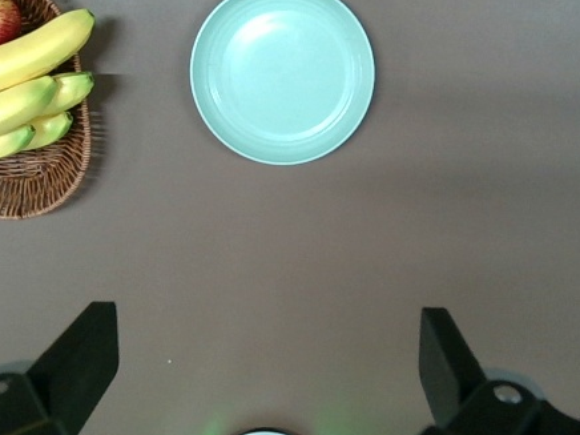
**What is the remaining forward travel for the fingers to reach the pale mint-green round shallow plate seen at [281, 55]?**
About 17 inches.

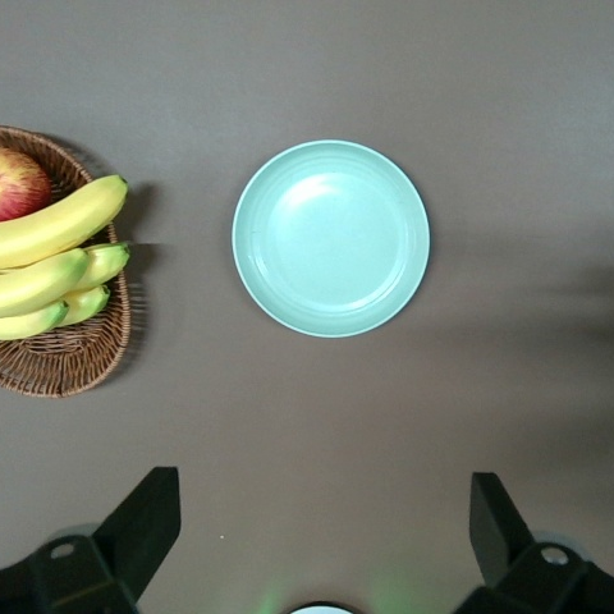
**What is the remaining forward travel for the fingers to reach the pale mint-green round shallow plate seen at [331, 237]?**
About 14 inches.

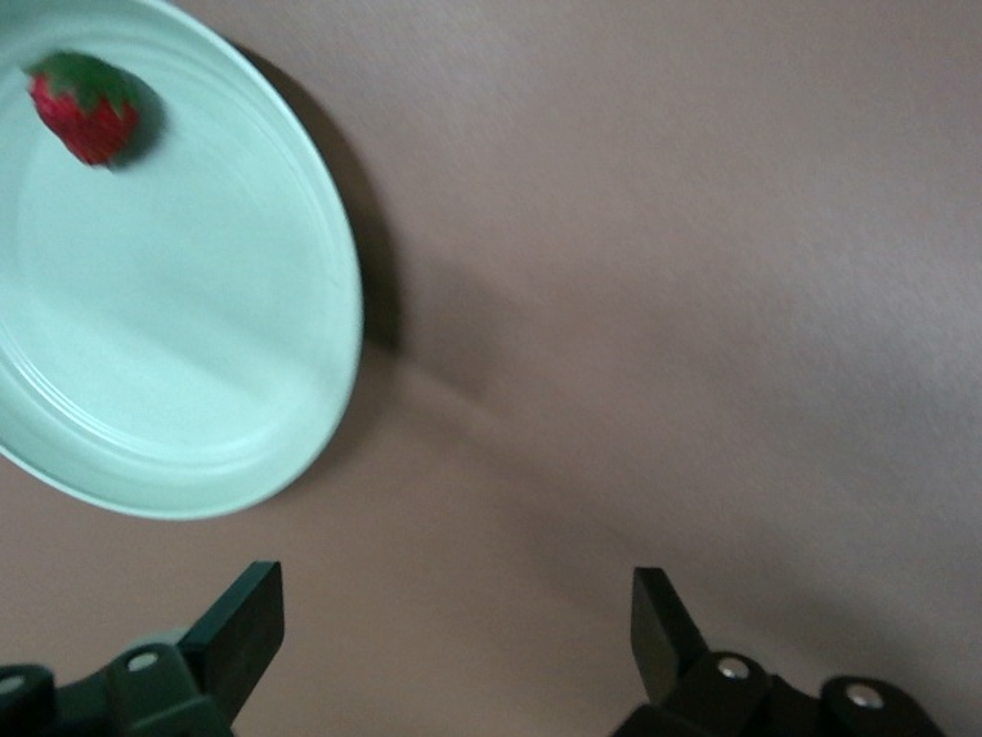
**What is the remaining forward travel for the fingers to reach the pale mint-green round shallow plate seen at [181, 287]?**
About 3 inches.

